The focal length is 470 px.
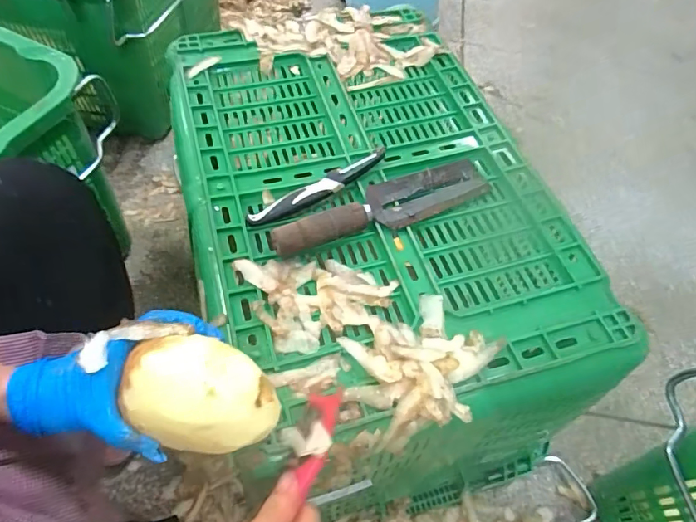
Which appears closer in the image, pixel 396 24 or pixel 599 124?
pixel 396 24

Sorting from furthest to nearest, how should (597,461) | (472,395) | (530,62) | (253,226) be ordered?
(530,62), (597,461), (253,226), (472,395)

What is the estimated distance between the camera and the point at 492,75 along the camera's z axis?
116.8cm

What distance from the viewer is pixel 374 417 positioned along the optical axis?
37.7 cm

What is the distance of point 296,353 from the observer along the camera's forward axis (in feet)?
1.352

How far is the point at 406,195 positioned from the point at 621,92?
0.936 m

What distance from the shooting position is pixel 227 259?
0.451m

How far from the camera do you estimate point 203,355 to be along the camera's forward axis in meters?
0.334

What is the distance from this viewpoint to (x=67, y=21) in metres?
0.771

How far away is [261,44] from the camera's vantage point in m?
0.635

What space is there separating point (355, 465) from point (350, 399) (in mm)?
55

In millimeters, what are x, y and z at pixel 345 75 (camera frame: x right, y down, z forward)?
(-4, -246, 627)

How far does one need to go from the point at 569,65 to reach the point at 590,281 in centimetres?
96.1

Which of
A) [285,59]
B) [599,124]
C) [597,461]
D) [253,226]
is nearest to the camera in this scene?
[253,226]

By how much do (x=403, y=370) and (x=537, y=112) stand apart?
0.927 metres

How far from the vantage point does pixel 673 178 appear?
976 millimetres

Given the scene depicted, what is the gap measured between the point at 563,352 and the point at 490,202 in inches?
7.13

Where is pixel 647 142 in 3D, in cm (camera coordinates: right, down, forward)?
(65.5, -26.0, 104.4)

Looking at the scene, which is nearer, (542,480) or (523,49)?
(542,480)

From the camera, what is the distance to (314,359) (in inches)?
15.96

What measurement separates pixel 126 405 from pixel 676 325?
85.7 centimetres

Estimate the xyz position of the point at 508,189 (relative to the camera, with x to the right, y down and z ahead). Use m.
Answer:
(0.178, -0.079, 0.526)

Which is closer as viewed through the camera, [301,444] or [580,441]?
[301,444]
